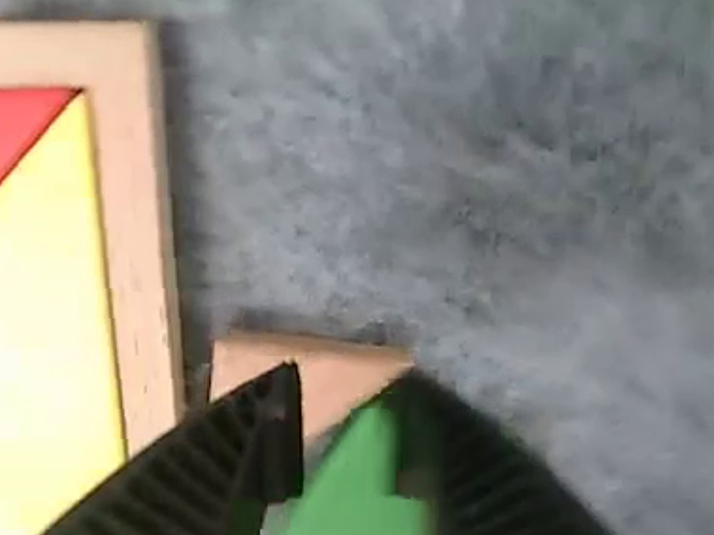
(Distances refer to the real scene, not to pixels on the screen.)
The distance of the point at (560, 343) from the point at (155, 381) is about seven centimetres.
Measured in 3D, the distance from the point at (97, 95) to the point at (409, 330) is seven centimetres.
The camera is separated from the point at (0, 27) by thirteen centimetres.
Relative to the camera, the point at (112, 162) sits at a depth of thirteen centimetres.
